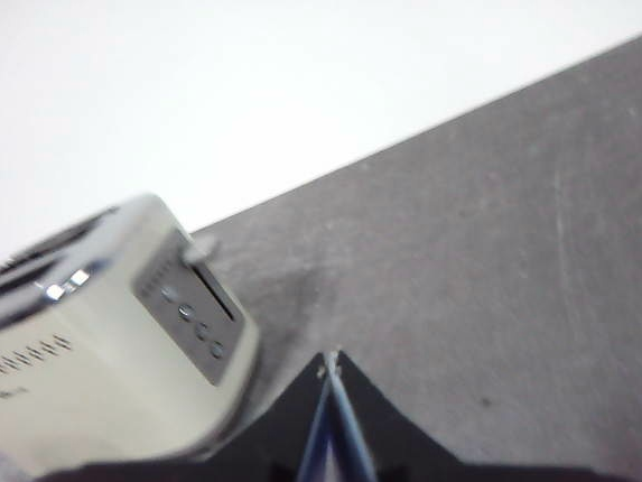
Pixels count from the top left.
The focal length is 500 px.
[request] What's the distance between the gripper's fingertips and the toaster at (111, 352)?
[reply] 28 cm.
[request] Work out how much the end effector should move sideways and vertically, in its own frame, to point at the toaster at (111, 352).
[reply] Left by 15 cm, down by 11 cm.
